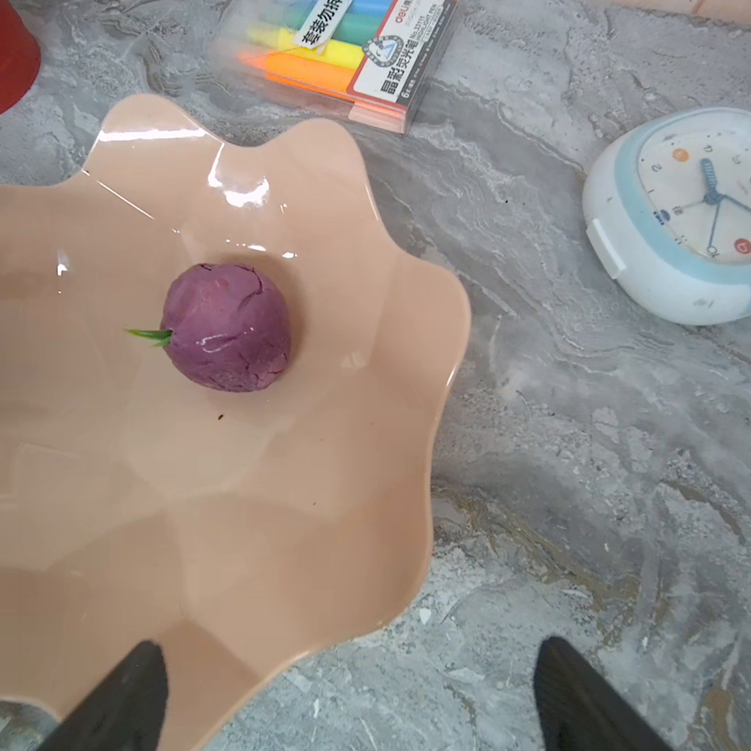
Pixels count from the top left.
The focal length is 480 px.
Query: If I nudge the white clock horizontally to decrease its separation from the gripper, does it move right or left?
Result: left
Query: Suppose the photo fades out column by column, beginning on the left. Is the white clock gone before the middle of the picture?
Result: no
